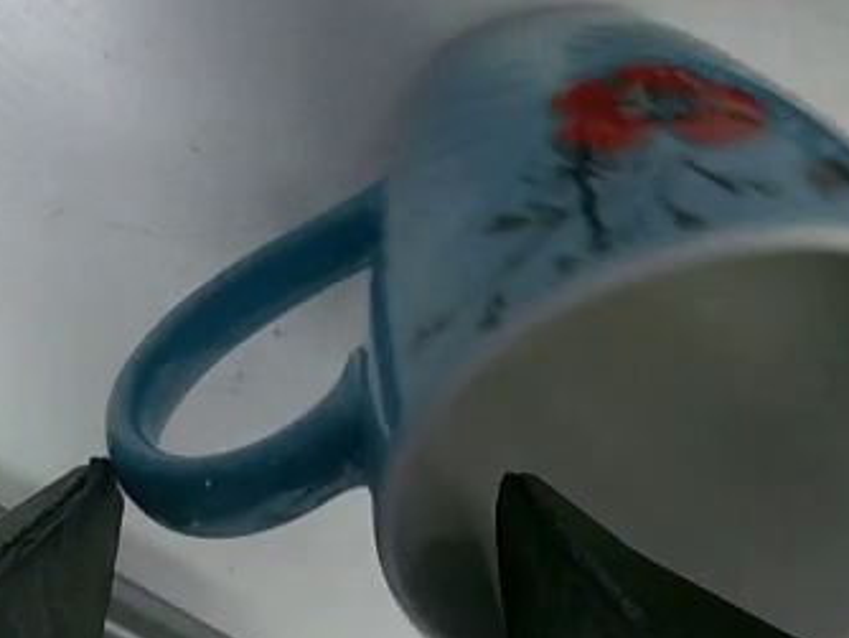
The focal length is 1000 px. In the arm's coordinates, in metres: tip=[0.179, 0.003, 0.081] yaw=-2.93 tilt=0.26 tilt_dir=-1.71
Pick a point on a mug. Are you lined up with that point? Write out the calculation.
Mug: at (570, 237)
Spot straight below the gripper: (305, 488)
Gap right in the picture ~ 0.031 m
Gap up in the picture ~ 0.048 m
Picture right, in the arm's axes = (cos(yaw), sin(yaw)) = (cos(-2.93), sin(-2.93)) = (-0.978, -0.210)
Picture up, in the arm's axes = (-sin(yaw), cos(yaw)) = (0.210, -0.978)
Move = gap right * picture right + gap up * picture up = 0.031 * (-0.978, -0.210) + 0.048 * (0.210, -0.978) = (-0.020, -0.053) m
New position = tip + move = (0.179, 0.003) + (-0.020, -0.053) = (0.159, -0.050) m
Distance to move = sqrt((-0.020)**2 + (-0.053)**2) = 0.057 m
Lined up (within 0.02 m)? 0.057 >= 0.02, so no
